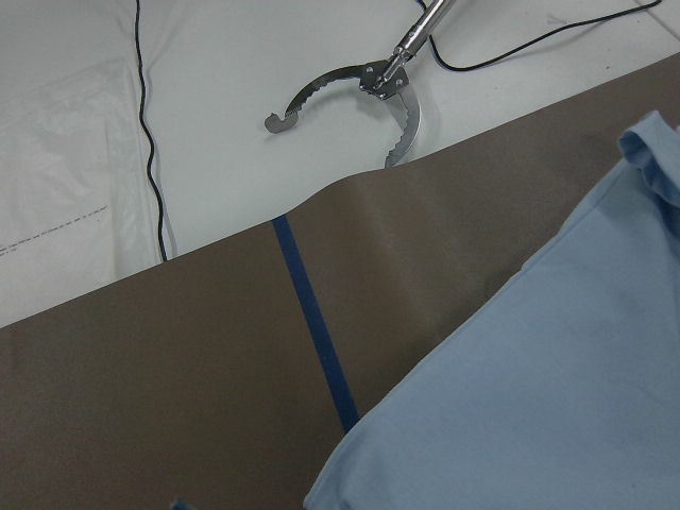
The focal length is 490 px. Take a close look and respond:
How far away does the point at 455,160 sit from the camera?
32.3 centimetres

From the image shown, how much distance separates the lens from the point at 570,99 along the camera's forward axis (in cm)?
32.9

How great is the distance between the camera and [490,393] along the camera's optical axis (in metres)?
0.241

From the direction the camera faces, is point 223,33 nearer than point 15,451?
No

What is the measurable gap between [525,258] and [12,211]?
515 mm

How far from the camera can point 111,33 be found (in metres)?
0.635

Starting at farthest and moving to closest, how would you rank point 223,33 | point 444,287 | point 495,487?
1. point 223,33
2. point 444,287
3. point 495,487

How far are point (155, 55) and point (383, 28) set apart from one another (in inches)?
10.90

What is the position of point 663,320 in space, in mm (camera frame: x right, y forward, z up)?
(164, 250, -32)

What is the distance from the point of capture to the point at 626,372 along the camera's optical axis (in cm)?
24.4

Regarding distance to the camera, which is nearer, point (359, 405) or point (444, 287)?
point (359, 405)

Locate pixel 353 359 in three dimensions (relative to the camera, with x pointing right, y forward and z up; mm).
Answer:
(7, 276, -57)

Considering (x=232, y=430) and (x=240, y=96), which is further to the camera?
(x=240, y=96)

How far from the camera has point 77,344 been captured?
1.028ft

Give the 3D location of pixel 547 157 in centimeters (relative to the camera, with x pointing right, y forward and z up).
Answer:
(13.1, 31.2, 6.3)

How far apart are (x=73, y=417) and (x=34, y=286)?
9.23 inches

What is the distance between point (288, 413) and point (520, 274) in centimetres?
14.6

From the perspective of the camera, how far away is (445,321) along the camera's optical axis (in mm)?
276

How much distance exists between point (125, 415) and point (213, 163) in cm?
28.8

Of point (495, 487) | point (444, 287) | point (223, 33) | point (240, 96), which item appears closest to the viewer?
point (495, 487)

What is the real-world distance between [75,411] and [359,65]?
1.290 feet

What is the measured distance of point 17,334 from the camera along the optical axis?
1.066 ft

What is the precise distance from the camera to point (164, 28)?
2.037ft
